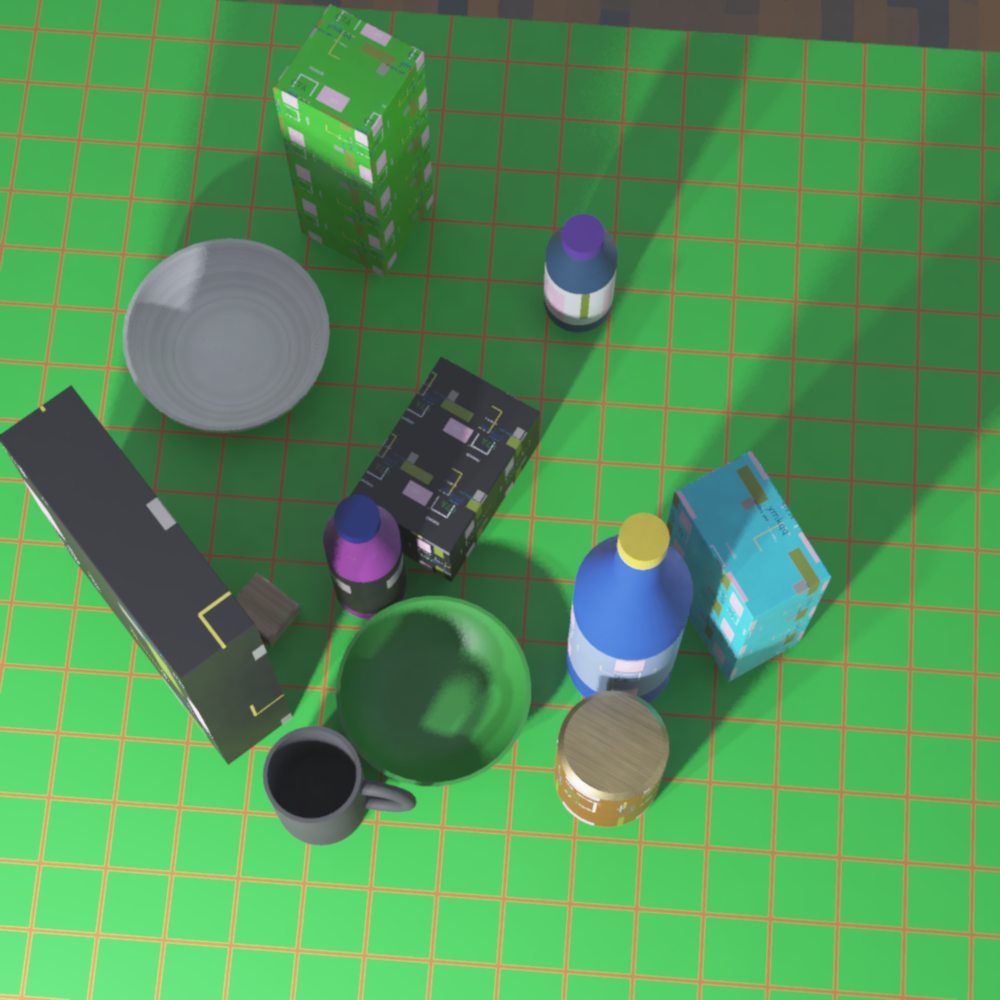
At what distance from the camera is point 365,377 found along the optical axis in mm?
1736

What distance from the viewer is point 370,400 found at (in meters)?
1.730

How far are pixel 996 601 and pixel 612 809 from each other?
33.6 cm

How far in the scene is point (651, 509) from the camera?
67.08 inches

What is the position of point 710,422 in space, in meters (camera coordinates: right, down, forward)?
(0.156, -0.057, 1.725)

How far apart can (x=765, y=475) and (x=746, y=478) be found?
0.013 meters

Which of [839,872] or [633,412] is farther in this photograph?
[633,412]

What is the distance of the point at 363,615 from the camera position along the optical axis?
166.9cm

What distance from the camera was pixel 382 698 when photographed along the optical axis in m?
1.656

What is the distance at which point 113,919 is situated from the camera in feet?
5.292

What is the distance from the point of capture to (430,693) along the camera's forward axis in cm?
165.8

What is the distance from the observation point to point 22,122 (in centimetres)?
180.1

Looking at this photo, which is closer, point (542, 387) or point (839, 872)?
point (839, 872)

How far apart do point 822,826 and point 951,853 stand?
9.1 cm

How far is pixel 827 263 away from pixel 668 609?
0.414m

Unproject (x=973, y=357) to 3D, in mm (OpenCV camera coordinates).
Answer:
(354, -107, 1740)

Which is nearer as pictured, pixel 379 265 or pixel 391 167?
pixel 391 167
